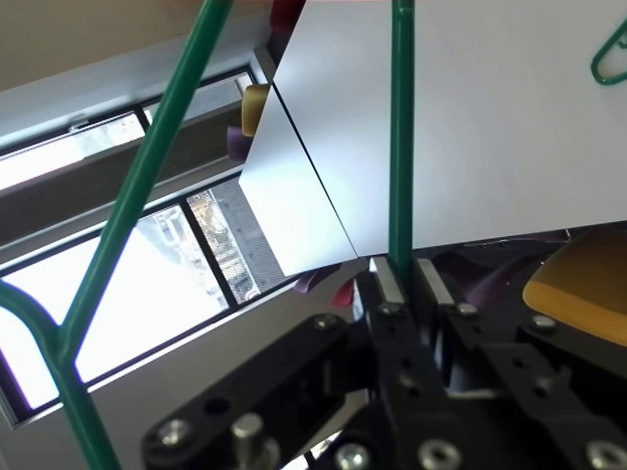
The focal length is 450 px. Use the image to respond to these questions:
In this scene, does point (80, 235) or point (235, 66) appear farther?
point (235, 66)

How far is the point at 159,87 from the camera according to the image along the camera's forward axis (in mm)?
3508

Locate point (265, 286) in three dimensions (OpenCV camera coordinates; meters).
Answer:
(-0.396, 0.429, 3.698)

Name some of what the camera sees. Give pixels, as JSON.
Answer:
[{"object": "green plastic hanger", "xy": [401, 144]}]

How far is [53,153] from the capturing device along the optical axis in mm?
3470

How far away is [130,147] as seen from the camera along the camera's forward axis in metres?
3.181

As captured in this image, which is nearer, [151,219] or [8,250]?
[8,250]

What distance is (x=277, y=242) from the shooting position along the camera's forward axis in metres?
2.891

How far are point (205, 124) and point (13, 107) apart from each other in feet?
3.945

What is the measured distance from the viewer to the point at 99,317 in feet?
11.042

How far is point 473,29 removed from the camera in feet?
2.476

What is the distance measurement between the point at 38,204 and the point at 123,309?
95.4 cm

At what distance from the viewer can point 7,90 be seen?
2632mm

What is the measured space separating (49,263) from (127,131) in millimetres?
1177

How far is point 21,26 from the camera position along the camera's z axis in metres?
2.665

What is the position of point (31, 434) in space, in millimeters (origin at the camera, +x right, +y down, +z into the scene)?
(-1913, 1356, 3043)

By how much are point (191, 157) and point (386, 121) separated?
2.428 metres

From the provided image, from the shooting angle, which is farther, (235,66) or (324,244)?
(235,66)
